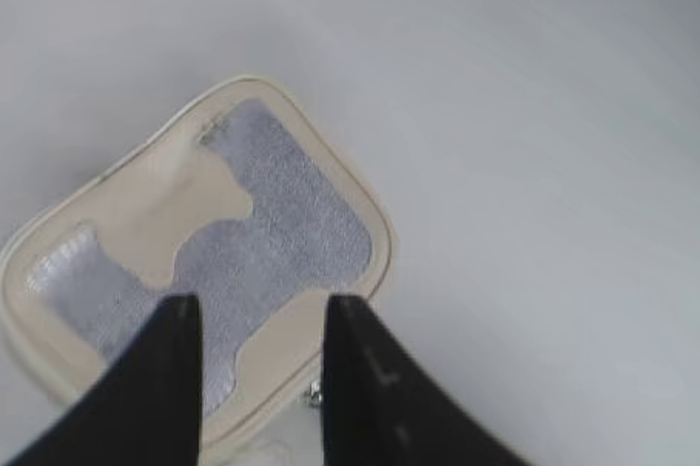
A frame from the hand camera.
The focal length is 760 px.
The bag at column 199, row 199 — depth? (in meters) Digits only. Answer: 0.370
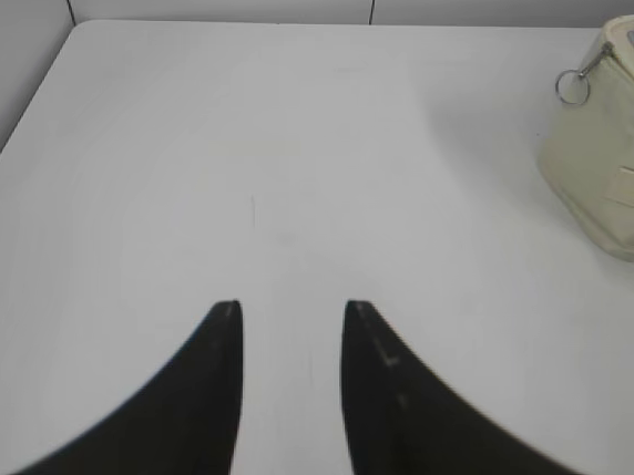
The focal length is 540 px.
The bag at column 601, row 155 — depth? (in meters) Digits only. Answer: 0.430
